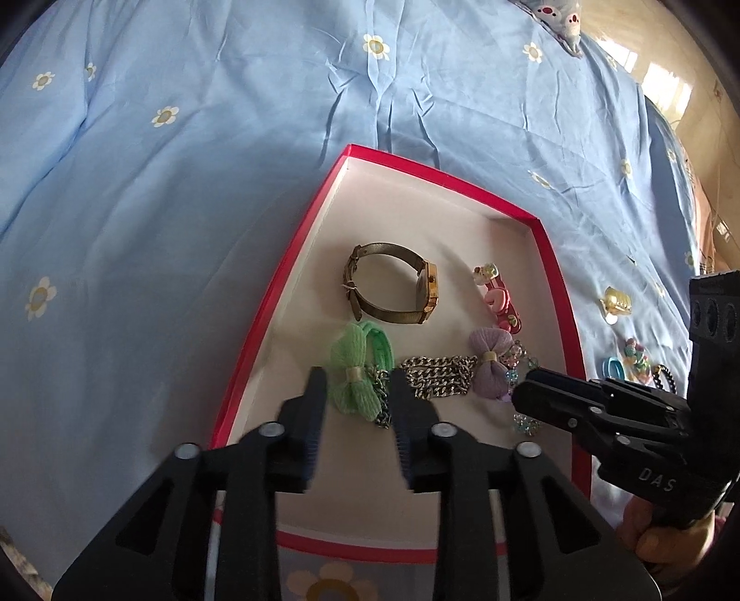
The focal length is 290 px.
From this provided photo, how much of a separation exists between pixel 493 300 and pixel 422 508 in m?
0.147

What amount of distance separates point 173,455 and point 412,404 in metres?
0.079

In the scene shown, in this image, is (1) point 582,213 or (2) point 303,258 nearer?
(2) point 303,258

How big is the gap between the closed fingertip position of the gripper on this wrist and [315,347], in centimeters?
3.3

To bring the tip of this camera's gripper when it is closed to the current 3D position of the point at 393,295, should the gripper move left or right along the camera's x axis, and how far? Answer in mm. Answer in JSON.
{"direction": "right", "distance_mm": 24}

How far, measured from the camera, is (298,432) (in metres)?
0.077

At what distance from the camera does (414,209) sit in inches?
9.43

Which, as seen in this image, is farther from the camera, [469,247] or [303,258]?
[469,247]

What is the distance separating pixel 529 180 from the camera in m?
0.333

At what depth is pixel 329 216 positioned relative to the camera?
0.691 feet

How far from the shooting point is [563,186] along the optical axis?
1.176ft

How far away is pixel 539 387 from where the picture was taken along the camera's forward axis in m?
0.122

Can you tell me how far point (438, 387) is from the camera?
0.507 ft

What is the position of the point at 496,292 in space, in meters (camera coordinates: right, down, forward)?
(0.102, -0.009, 0.191)

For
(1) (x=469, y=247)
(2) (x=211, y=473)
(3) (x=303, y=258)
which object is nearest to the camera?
(2) (x=211, y=473)

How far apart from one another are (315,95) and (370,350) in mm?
360

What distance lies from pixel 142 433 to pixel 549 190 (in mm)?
521

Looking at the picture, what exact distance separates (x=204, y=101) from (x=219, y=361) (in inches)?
15.57

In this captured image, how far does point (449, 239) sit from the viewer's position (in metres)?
0.229

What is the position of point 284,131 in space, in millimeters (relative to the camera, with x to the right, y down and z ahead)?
(-93, -219, 307)

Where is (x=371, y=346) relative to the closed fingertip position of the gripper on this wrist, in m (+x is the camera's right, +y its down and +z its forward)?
(0.008, -0.012, 0.024)

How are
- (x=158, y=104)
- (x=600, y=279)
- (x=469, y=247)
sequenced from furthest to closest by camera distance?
(x=158, y=104) > (x=600, y=279) > (x=469, y=247)

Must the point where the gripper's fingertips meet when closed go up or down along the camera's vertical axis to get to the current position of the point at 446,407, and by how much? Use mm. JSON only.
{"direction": "down", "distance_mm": 24}

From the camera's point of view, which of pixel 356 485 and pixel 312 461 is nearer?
pixel 312 461

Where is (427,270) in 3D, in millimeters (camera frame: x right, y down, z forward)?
(43, -21, 173)

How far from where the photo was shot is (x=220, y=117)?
295 millimetres

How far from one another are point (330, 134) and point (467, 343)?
0.303 metres
